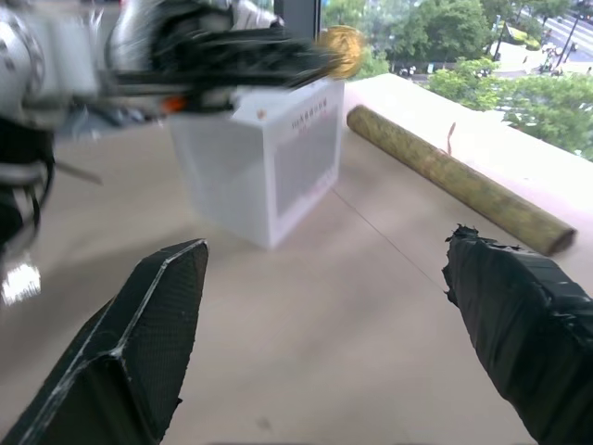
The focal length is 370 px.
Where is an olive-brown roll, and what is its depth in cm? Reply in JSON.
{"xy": [453, 175], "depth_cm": 47.8}
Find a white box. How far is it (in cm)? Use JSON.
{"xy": [269, 168], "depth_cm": 33.9}
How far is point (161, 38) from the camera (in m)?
0.198
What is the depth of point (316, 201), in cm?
46.2
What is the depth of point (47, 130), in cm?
26.1
